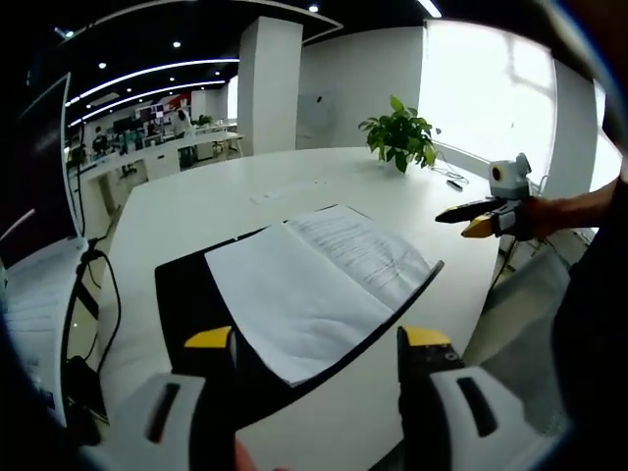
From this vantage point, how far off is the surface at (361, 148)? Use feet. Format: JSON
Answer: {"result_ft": 4.9}
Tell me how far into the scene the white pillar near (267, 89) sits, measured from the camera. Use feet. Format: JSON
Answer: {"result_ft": 7.4}
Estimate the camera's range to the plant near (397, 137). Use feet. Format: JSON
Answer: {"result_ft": 2.7}
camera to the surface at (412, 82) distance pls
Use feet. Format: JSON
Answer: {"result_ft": 6.1}
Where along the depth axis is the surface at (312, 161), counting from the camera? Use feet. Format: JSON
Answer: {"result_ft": 3.3}
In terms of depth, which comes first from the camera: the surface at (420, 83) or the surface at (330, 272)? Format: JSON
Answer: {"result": "surface at (330, 272)"}
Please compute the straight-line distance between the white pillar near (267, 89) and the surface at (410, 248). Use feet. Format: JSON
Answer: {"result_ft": 9.4}
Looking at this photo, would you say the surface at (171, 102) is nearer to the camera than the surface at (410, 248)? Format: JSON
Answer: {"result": false}
